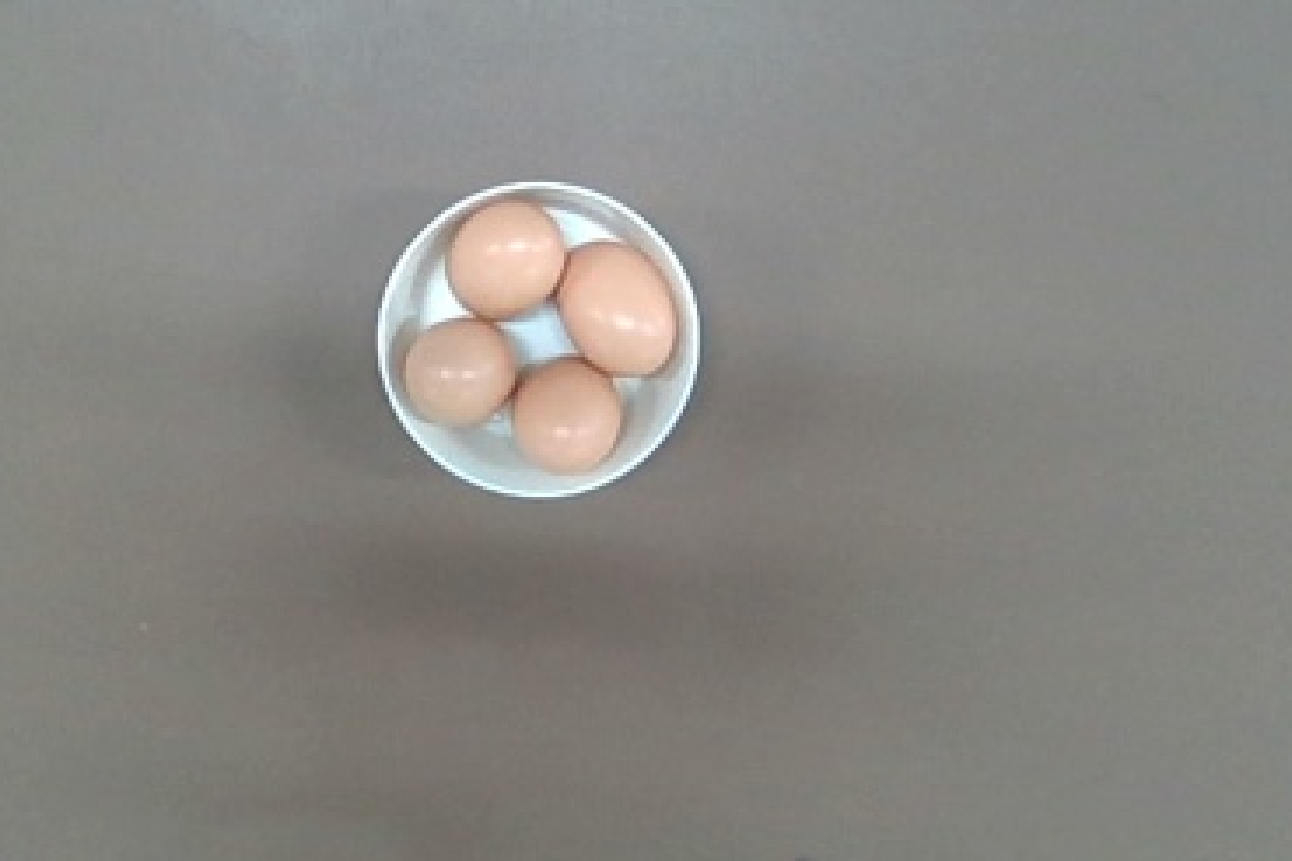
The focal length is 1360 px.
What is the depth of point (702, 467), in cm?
56.1
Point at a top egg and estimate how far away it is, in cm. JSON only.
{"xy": [505, 253], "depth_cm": 49.7}
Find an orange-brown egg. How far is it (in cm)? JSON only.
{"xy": [568, 411], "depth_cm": 50.9}
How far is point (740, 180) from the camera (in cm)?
53.5
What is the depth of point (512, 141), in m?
0.54
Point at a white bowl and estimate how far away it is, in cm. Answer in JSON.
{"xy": [481, 460], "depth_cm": 52.2}
